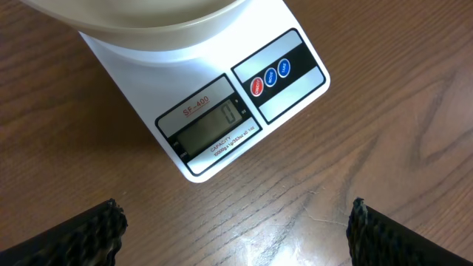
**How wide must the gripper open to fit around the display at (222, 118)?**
around 0.8in

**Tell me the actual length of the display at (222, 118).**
around 2.0in

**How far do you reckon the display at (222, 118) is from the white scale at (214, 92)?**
around 0.8in

